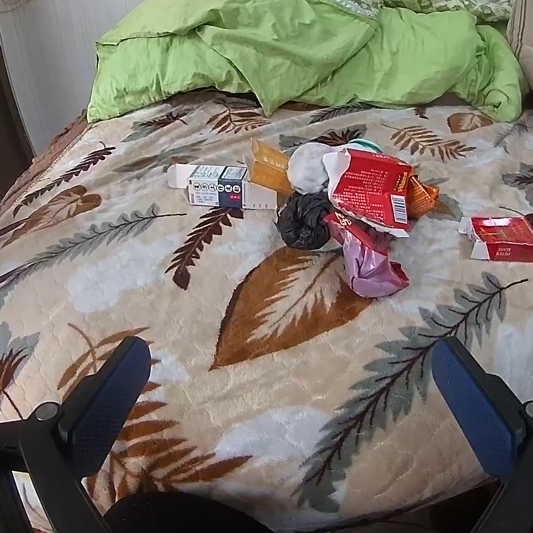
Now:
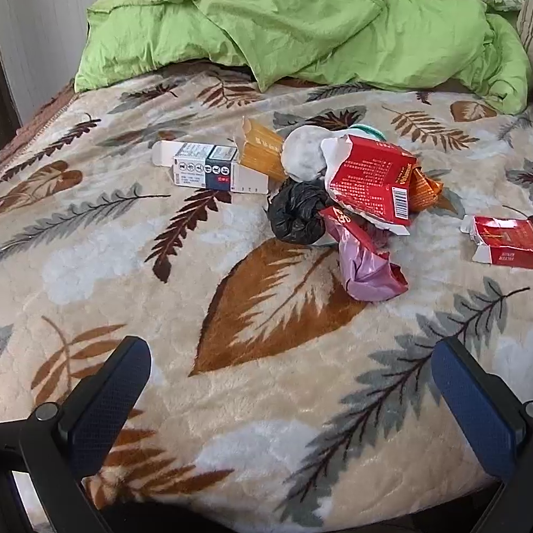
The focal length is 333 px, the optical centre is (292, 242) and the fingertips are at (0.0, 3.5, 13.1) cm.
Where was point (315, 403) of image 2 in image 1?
[327, 391]
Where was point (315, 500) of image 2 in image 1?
[331, 483]
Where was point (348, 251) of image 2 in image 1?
[351, 251]
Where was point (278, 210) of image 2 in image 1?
[286, 219]
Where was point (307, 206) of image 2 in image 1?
[313, 215]
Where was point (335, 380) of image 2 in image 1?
[345, 369]
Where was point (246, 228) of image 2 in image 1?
[258, 240]
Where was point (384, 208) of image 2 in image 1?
[384, 214]
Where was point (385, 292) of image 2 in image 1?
[388, 287]
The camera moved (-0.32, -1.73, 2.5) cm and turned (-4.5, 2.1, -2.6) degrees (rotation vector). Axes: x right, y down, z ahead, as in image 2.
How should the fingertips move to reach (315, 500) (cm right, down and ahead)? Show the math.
Match in image 1: (331, 483)
Lens distortion: too large to triangulate
Depth by eye ≈ 16.3 cm
Right of the camera ≈ 1.5 cm
Down from the camera ≈ 16.2 cm
From the fingertips = (right, down, depth) - fingertips = (1.5, 16.2, 16.3) - (0.0, 3.5, 13.1) = (1.5, 12.7, 3.2) cm
Between the fingers? no
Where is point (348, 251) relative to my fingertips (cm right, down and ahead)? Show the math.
Match in image 1: (351, 251)
Lens distortion: small
Corrected for the turn = (351, 251) rotated by (4.5, -2.1, 2.6) degrees = (339, 227)
Disparity in y = 227 - 251 = -24 px
Pixels from centre = 227 - 242 = -15 px
Depth = (focal length × move down - pixels from centre × move ahead) / disparity = (333 × (-1.73) - (-15) × 2.5) / (-24) = (-576.09 - (-37.5)) / (-24) = -538.59 / (-24) = 22.4 cm
Right of the camera = (x - centre x) × depth / focal length = (348 - 292) × 22.4 / 333 = 3.8 cm
Down from the camera = (y - centre y) × depth / focal length = (251 - 242) × 22.4 / 333 = 0.6 cm
From the fingertips = (right, down, depth) - fingertips = (3.8, 0.6, 22.4) - (0.0, 3.5, 13.1) = (3.8, -2.9, 9.3) cm
Between the fingers? no
